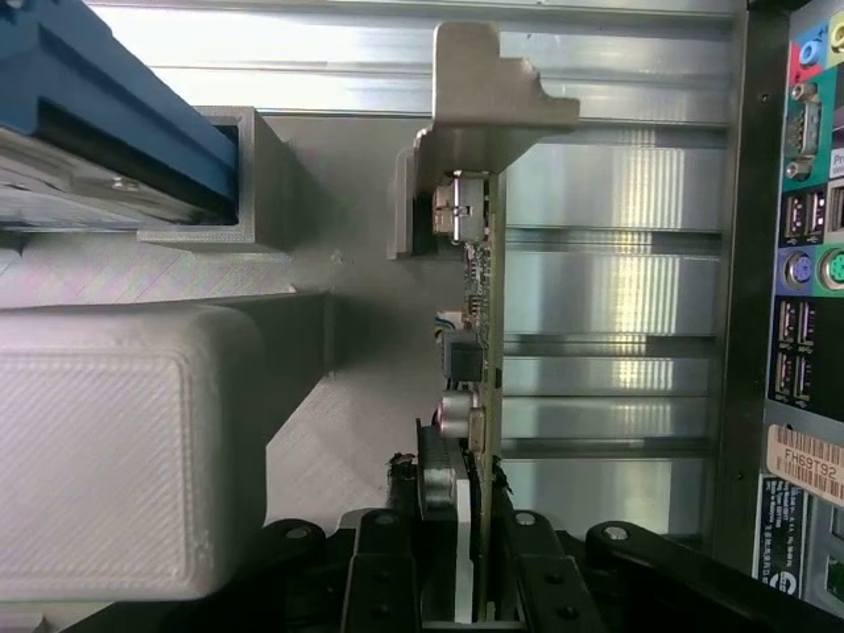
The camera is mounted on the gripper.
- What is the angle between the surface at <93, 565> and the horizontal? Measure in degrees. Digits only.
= 5
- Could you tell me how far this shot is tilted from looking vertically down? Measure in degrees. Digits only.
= 6
